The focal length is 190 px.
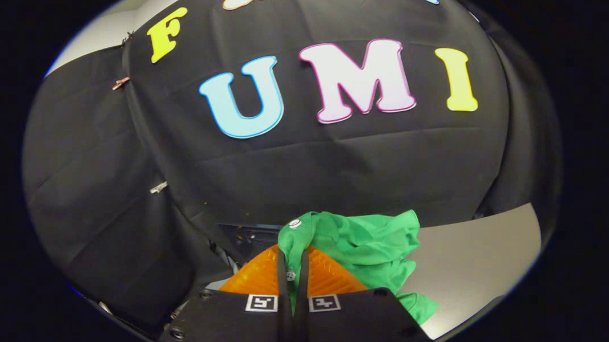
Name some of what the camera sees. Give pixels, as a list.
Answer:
- grey table (479, 254)
- green garment (368, 245)

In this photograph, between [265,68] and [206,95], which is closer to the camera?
[265,68]

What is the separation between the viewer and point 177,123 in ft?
2.172

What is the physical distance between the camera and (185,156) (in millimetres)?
743

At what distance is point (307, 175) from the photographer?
72.6cm

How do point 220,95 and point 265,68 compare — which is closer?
point 265,68

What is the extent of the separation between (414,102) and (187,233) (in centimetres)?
135.6

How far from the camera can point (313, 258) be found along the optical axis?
11.5cm

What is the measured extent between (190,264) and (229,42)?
1387 millimetres

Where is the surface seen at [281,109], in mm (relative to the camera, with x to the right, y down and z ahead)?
(-77, -244, 606)

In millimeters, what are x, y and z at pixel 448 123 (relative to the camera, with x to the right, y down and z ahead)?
(559, -209, 541)

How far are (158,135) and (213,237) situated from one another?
2.400 feet

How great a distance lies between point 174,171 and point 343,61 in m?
0.939

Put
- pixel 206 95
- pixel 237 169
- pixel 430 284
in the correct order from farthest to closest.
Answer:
pixel 237 169
pixel 206 95
pixel 430 284

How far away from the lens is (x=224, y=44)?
48.2 cm

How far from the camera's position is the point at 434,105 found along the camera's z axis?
1.711 ft

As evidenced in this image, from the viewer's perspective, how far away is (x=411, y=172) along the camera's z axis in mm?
667

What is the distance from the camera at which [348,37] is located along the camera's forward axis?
44.7cm
